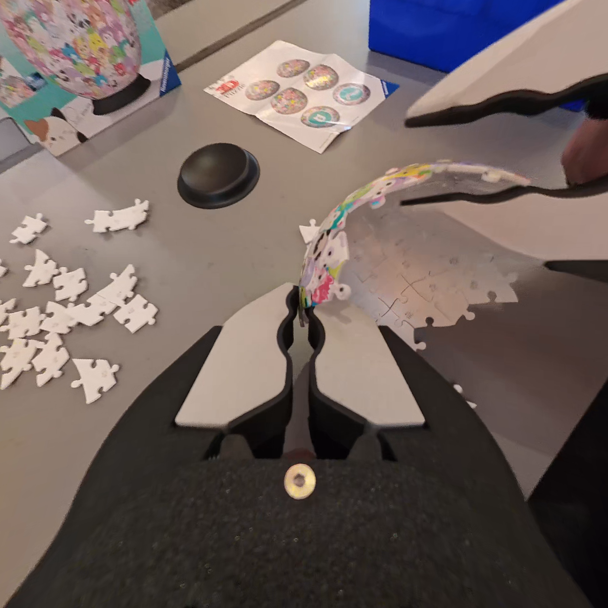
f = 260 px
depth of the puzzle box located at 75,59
Depth: 0.275 m.
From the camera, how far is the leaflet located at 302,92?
It's roughly 0.322 m from the lens.
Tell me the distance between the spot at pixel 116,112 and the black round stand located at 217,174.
Roughly 0.198 m.
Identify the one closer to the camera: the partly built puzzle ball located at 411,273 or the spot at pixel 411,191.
The spot at pixel 411,191 is the nearer one.
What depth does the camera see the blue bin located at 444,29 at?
Depth: 0.285 m.
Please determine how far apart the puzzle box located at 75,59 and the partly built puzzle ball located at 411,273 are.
About 0.414 m, straight-line.
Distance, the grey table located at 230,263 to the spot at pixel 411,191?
I'd say 0.171 m.
